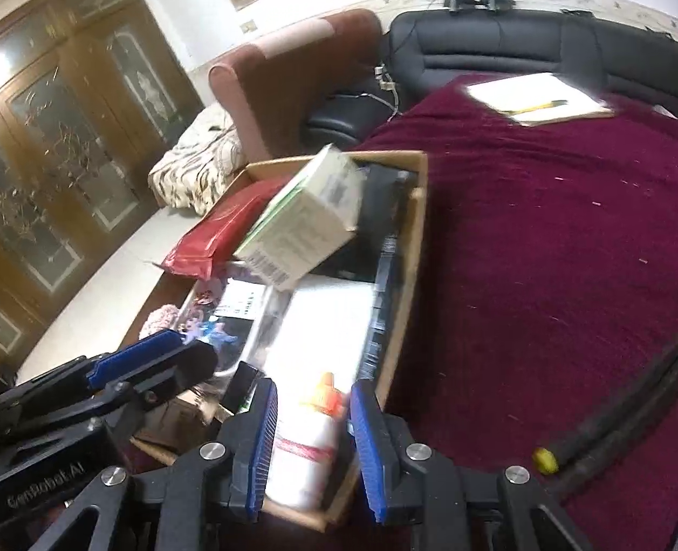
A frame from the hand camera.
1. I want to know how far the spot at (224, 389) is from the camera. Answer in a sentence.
That's 19.5 cm.
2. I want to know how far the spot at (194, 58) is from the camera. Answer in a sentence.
That's 240.7 cm.
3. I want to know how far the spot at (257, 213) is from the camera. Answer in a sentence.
That's 27.3 cm.
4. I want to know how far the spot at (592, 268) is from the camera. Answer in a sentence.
That's 20.1 cm.
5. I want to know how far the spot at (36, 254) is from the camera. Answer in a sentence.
That's 189.9 cm.
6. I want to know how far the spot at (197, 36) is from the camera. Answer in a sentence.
That's 217.0 cm.
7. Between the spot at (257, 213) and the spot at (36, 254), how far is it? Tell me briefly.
Looks like 292.4 cm.
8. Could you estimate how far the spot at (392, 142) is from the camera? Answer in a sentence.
I'd estimate 39.9 cm.
